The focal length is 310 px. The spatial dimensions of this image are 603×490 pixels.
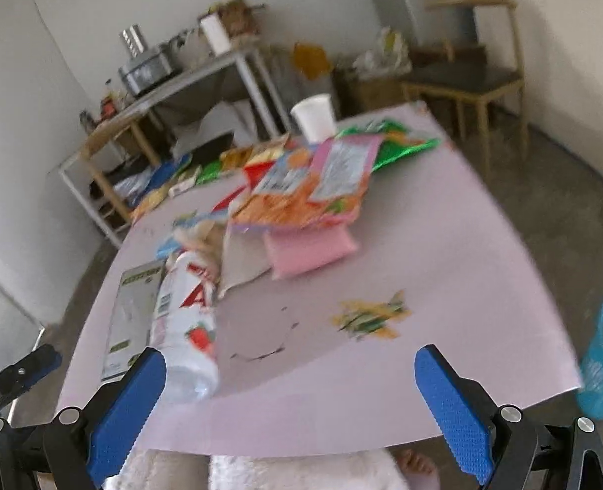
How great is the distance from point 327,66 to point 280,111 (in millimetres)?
497

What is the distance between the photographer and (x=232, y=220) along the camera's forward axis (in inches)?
13.00

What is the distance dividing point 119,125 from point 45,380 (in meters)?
1.410

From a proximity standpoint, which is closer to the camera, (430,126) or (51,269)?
(430,126)

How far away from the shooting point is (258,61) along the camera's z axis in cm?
142.3

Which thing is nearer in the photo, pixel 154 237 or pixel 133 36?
pixel 154 237

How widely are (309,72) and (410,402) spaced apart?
6.385 ft

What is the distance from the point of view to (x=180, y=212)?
570 millimetres

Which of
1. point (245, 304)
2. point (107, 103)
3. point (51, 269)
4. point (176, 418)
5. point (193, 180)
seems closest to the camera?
point (176, 418)

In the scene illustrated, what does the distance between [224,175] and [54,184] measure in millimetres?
1997

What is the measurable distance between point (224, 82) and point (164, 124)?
59.7 cm

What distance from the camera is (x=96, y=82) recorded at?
2021 millimetres

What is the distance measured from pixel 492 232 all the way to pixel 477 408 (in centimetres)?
25.8

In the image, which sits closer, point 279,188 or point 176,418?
point 176,418

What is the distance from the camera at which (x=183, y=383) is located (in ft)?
0.770

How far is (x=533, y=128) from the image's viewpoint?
114.9cm

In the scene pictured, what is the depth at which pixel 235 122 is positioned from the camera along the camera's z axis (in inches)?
66.42

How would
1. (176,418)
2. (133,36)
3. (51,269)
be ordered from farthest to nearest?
(51,269)
(133,36)
(176,418)

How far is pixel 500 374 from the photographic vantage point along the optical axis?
170 mm

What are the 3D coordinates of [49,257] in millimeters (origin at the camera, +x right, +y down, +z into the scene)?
(-1704, 52, 1544)

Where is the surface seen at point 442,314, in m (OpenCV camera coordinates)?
(0.116, 0.056, 0.226)

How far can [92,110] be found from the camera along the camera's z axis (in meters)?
2.186

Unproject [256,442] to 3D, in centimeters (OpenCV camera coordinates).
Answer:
(-3.4, 15.3, 19.8)
